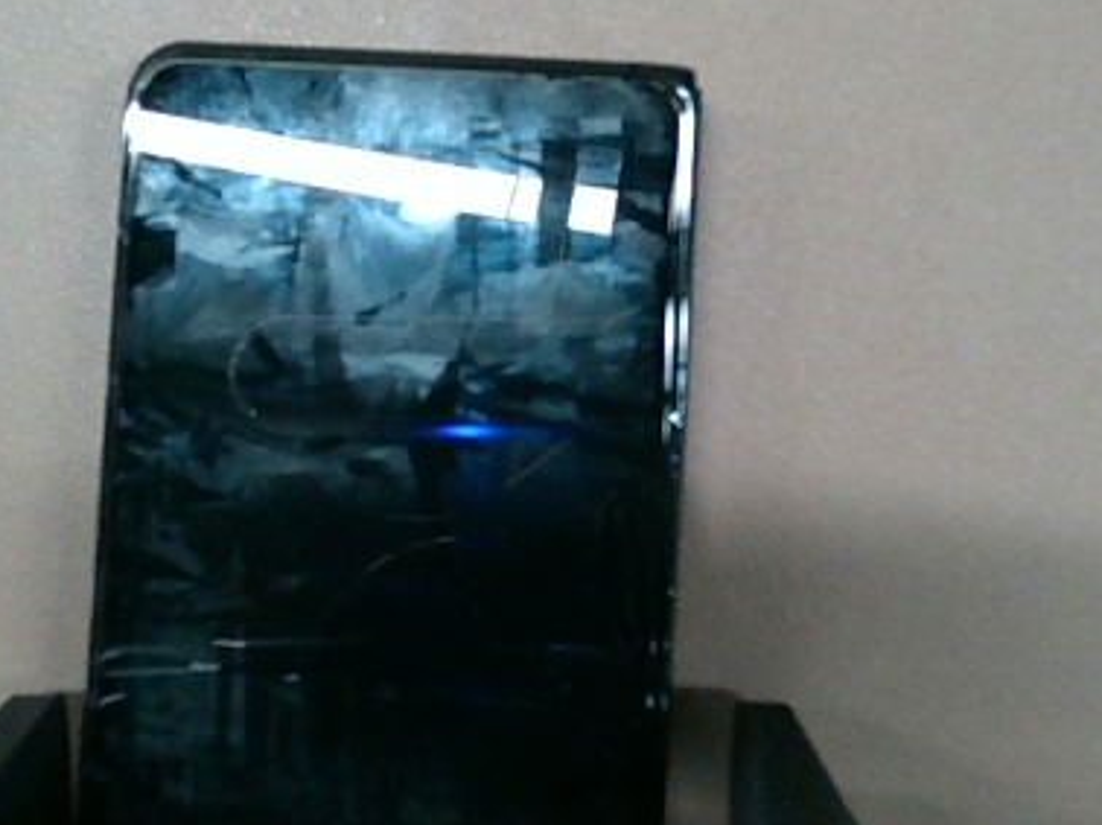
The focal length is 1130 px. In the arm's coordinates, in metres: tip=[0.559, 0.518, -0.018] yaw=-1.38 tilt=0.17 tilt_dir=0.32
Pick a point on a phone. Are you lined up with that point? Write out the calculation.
Phone: pixel (371, 782)
Spot straight below the gripper: (410, 730)
Error right in the image ≈ -0.003 m
Error up in the image ≈ 0.003 m
Image right, in the arm's axes = (cos(yaw), sin(yaw)) = (cos(-1.38), sin(-1.38)) = (0.190, -0.982)
Image up, in the arm's axes = (-sin(yaw), cos(yaw)) = (0.982, 0.190)
Move = error right * image right + error up * image up = -0.003 * (0.190, -0.982) + 0.003 * (0.982, 0.190) = (0.002, 0.004) m
Target = tip + move = (0.559, 0.518) + (0.002, 0.004) = (0.561, 0.522) m
Length of the move = sqrt(0.002^2 + 0.004^2) = 0.004 m
Lined up (within 0.02 m)? 0.004 < 0.02, so yes
